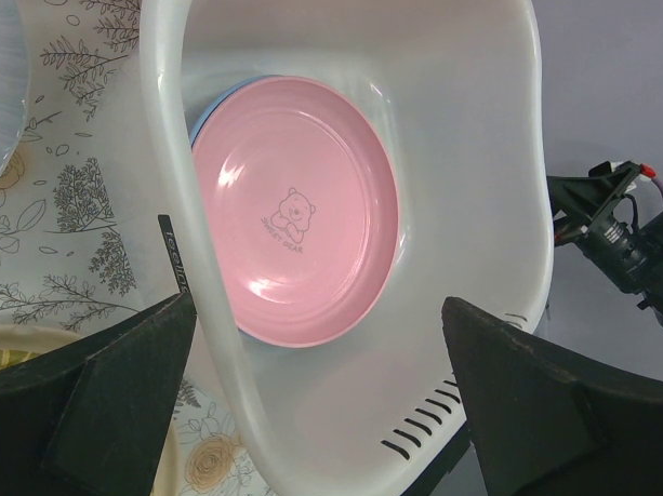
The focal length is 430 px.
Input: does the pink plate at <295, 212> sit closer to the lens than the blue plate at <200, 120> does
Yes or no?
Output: no
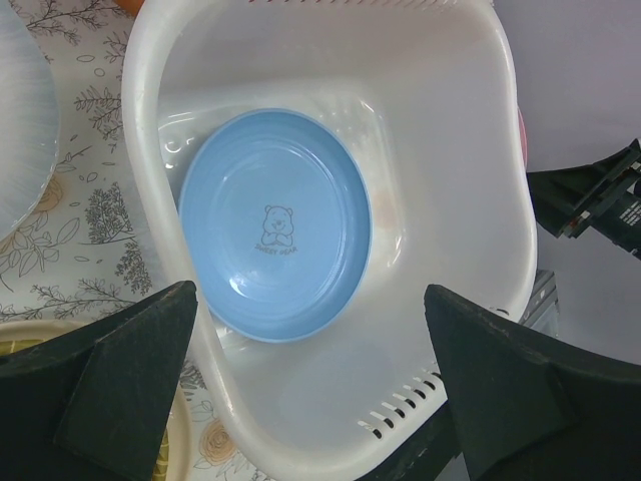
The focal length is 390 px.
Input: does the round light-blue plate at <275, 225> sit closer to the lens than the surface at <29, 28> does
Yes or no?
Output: no
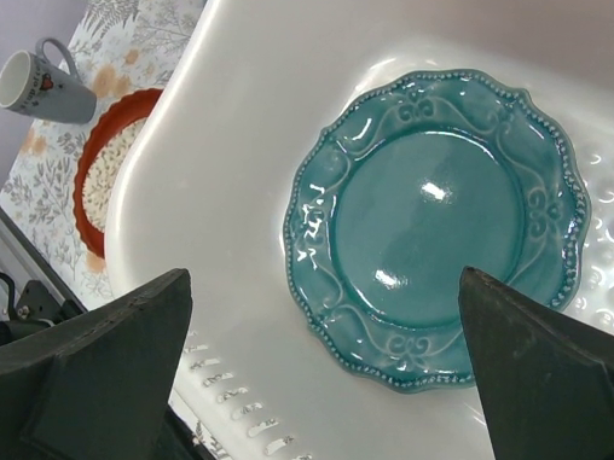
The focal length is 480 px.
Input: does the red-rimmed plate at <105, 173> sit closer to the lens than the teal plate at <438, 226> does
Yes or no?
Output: no
